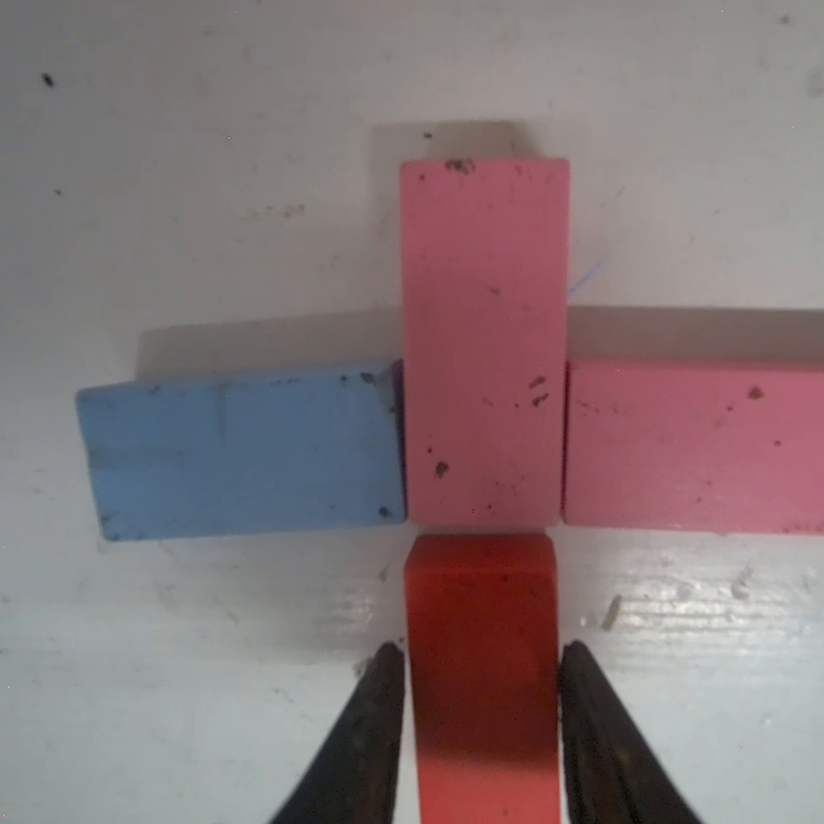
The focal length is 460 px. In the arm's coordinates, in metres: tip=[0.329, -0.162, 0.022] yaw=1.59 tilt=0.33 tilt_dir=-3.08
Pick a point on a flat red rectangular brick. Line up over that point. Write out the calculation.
Flat red rectangular brick: at (482, 593)
Where the gripper would land: (478, 664)
Error right in the picture ≈ 0.000 m
Error up in the picture ≈ 0.019 m
Picture right, in the arm's axes = (cos(yaw), sin(yaw)) = (cos(1.59), sin(1.59)) = (-0.019, 1.000)
Picture up, in the arm's axes = (-sin(yaw), cos(yaw)) = (-1.000, -0.019)
Move = error right · picture right + error up · picture up = 0.000 · (-0.019, 1.000) + 0.019 · (-1.000, -0.019) = (-0.019, 0.000) m
Target = tip + move = (0.329, -0.162) + (-0.019, 0.000) = (0.310, -0.162) m
Distance to move = √((-0.019)² + 0.000²) = 0.019 m
Lined up before the move (within 0.02 m)? 0.019 < 0.02, so yes
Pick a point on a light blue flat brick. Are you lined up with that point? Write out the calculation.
Light blue flat brick: at (243, 452)
Where the gripper would land: (478, 664)
Error right in the picture ≈ -0.043 m
Error up in the picture ≈ 0.043 m
Picture right, in the arm's axes = (cos(yaw), sin(yaw)) = (cos(1.59), sin(1.59)) = (-0.019, 1.000)
Picture up, in the arm's axes = (-sin(yaw), cos(yaw)) = (-1.000, -0.019)
Move = error right · picture right + error up · picture up = -0.043 · (-0.019, 1.000) + 0.043 · (-1.000, -0.019) = (-0.042, -0.044) m
Target = tip + move = (0.329, -0.162) + (-0.042, -0.044) = (0.287, -0.206) m
Distance to move = √((-0.042)² + (-0.044)²) = 0.061 m
Lined up (within 0.02 m)? 0.061 ≥ 0.02, so no
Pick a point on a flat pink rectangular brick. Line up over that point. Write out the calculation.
Flat pink rectangular brick: at (482, 336)
Where the gripper would land: (478, 664)
Error right in the picture ≈ 0.001 m
Error up in the picture ≈ 0.063 m
Picture right, in the arm's axes = (cos(yaw), sin(yaw)) = (cos(1.59), sin(1.59)) = (-0.019, 1.000)
Picture up, in the arm's axes = (-sin(yaw), cos(yaw)) = (-1.000, -0.019)
Move = error right · picture right + error up · picture up = 0.001 · (-0.019, 1.000) + 0.063 · (-1.000, -0.019) = (-0.063, 0.000) m
Target = tip + move = (0.329, -0.162) + (-0.063, 0.000) = (0.266, -0.162) m
Distance to move = √((-0.063)² + 0.000²) = 0.063 m
Lined up before the move (within 0.02 m)? 0.063 ≥ 0.02, so no
